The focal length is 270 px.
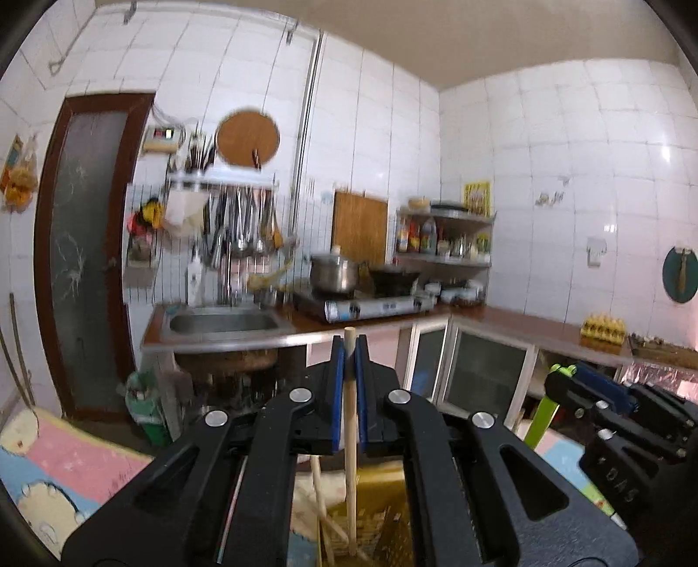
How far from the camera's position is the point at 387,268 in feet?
4.79

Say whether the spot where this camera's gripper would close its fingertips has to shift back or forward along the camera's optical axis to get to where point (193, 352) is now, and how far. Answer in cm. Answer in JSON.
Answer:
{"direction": "forward", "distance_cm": 70.1}

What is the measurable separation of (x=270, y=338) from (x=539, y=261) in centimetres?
173.2

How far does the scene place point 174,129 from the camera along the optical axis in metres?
1.01

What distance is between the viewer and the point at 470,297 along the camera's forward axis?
5.617 ft

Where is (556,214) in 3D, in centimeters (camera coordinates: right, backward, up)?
(140.2, -138.9, 42.7)

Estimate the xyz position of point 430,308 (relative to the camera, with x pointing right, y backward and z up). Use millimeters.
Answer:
(471, -1501, -173)

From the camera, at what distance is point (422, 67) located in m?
1.75

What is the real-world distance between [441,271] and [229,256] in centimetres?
169.7

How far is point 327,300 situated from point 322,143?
100.1 centimetres

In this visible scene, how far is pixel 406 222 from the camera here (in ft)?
6.43

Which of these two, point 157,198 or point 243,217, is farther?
point 243,217

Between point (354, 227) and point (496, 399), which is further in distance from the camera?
point (354, 227)

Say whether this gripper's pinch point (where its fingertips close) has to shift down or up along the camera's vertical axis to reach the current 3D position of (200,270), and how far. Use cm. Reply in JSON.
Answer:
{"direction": "up", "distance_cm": 7.3}

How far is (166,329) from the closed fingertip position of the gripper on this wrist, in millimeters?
970

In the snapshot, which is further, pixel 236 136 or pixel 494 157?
pixel 494 157

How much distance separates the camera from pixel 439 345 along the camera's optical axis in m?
1.50

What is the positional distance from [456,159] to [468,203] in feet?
1.42

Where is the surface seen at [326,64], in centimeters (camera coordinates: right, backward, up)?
(-15.4, -145.4, 149.6)

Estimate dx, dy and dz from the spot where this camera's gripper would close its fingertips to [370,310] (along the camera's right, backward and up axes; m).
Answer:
(0.100, -1.105, -0.116)

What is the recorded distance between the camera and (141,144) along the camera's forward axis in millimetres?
943

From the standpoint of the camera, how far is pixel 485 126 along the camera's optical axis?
1784 mm

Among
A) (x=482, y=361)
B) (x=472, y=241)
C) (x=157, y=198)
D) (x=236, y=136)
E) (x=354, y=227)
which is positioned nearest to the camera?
(x=157, y=198)

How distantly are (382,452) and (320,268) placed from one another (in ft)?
3.97

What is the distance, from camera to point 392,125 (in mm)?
1844

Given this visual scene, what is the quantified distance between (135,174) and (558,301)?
102.35 inches

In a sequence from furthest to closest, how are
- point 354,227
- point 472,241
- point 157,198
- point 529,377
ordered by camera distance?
1. point 472,241
2. point 354,227
3. point 529,377
4. point 157,198
